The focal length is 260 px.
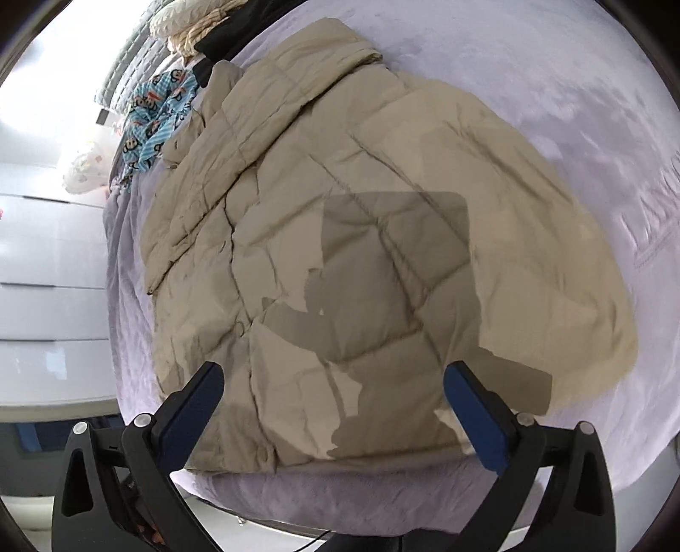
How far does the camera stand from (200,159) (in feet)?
0.966

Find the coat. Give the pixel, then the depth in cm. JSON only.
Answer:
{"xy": [382, 191], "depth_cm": 16.5}

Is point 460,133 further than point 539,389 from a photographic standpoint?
Yes

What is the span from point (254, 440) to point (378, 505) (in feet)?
0.380

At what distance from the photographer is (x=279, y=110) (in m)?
0.218

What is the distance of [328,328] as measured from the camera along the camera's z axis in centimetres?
17.3

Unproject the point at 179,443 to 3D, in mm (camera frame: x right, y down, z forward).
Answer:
(-49, 50, 63)

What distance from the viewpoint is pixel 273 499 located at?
192 millimetres

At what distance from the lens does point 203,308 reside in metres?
0.267

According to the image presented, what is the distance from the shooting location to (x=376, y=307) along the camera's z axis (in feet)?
0.515

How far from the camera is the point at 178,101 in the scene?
18.59 inches

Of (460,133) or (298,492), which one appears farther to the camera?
(298,492)

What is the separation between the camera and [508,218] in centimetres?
11.7

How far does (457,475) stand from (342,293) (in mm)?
143

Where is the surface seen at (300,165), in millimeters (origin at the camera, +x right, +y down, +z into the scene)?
(-28, -111, 216)

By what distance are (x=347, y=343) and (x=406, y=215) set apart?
89 millimetres

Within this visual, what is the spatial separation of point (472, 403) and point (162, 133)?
0.787m

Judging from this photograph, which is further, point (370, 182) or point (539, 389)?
point (370, 182)
